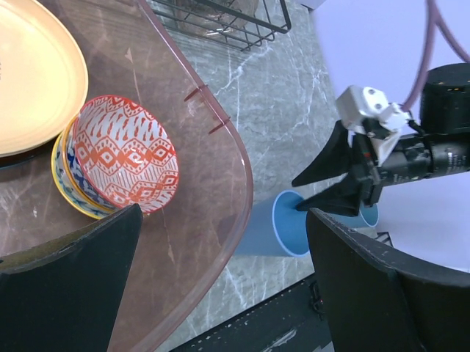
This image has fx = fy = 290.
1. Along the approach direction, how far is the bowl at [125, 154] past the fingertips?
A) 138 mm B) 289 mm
A
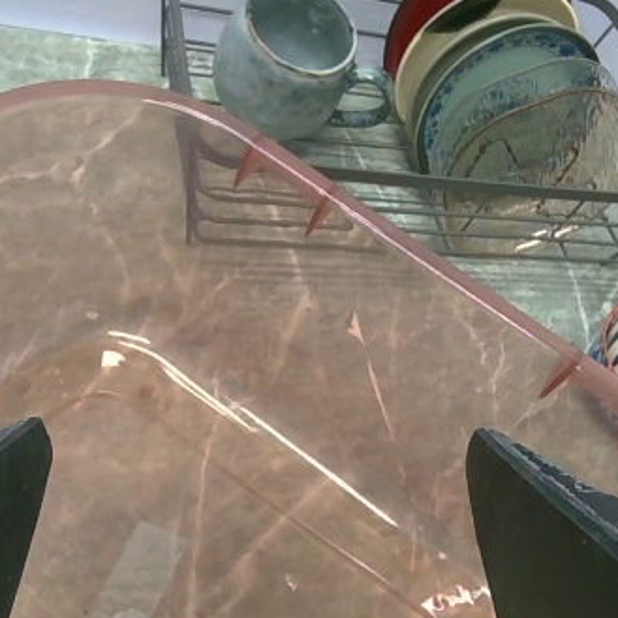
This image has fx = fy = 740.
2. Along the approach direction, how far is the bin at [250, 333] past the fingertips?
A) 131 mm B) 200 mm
B
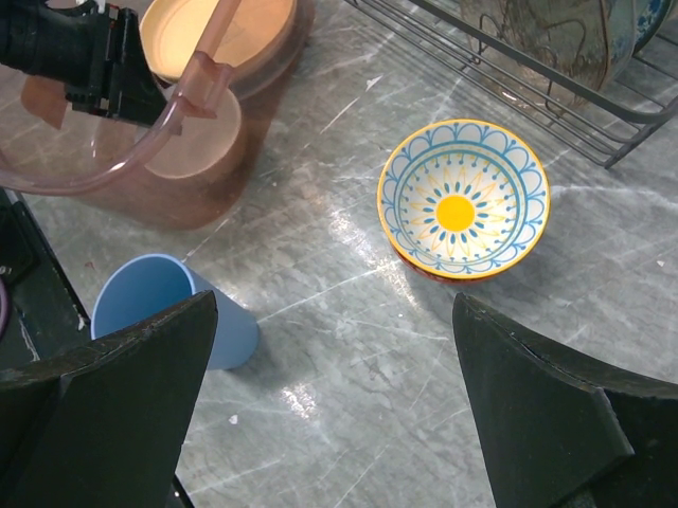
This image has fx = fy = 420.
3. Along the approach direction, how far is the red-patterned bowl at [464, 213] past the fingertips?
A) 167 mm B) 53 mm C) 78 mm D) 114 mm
A
